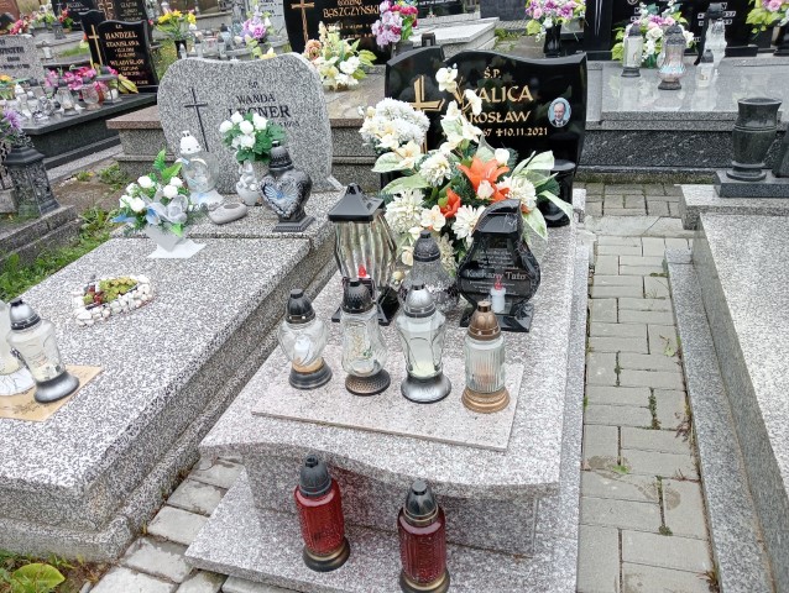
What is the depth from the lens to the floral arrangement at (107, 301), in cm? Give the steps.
Edge pixels: (73, 309), (150, 283)
True span parallel to the image plane ≈ 29.8 cm
Apparent span = √((150 - 73)² + (309 - 283)²) = 81 px
Focal length ≈ 640 px
Depth = focal length × true span / apparent span = 640 × 29.8 / 81 = 235.5 cm
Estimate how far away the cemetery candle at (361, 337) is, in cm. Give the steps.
Edge pixels: (352, 280), (370, 395)
True span parallel to the image plane ≈ 30.6 cm
Apparent span = √((370 - 352)² + (395 - 280)²) = 116 px
Depth = focal length × true span / apparent span = 640 × 30.6 / 116 = 168.8 cm
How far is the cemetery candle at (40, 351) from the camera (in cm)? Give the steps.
Edge pixels: (16, 298), (61, 399)
True span parallel to the image plane ≈ 30.8 cm
Apparent span = √((61 - 16)² + (399 - 298)²) = 111 px
Depth = focal length × true span / apparent span = 640 × 30.8 / 111 = 177.6 cm
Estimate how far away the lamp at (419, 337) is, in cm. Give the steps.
Edge pixels: (417, 285), (427, 404)
True span parallel to the image plane ≈ 30.3 cm
Apparent span = √((427 - 417)² + (404 - 285)²) = 119 px
Depth = focal length × true span / apparent span = 640 × 30.3 / 119 = 163.0 cm
